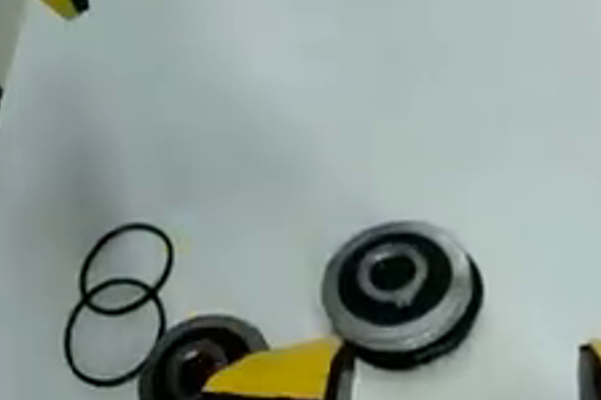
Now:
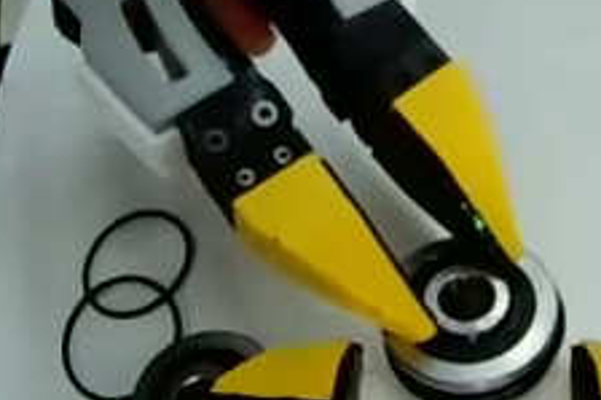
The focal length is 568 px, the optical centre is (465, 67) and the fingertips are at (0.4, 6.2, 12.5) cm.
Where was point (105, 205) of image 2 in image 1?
[97, 220]
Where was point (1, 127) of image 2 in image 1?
out of view
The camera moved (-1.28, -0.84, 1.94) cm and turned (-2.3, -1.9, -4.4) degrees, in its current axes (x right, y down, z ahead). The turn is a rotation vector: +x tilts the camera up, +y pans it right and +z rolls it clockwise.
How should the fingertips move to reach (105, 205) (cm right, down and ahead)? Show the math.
In image 1: (97, 220)
Lens distortion: large, but it has little effect on this depth
Without the rotation = (97, 220) rotated by (2.3, 1.9, 4.4) degrees = (117, 166)
Disparity in y = 166 - 205 = -39 px
Pixels from centre = 166 - 67 = 99 px
Depth = (focal length * move down - pixels from centre * move ahead) / disparity = (568 * (-0.84) - 99 * 1.94) / (-39) = (-477.12 - 192.06) / (-39) = -669.18 / (-39) = 17.2 cm
Right of the camera: about -13.1 cm
Down from the camera: about 5.0 cm
From the fingertips = (right, down, depth) - fingertips = (-13.1, 5.0, 17.2) - (0.4, 6.2, 12.5) = (-13.5, -1.2, 4.7) cm
If I closed now, would that point be between the fingertips? no
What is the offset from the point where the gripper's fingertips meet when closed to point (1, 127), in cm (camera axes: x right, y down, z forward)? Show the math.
In image 1: out of view, so can't triangulate
Depth by eye: about 21.2 cm
Right of the camera: about -23.2 cm
Down from the camera: about 3.0 cm
From the fingertips = (right, down, depth) - fingertips = (-23.2, 3.0, 21.2) - (0.4, 6.2, 12.5) = (-23.6, -3.2, 8.7) cm
If I closed now, would that point be between the fingertips? no
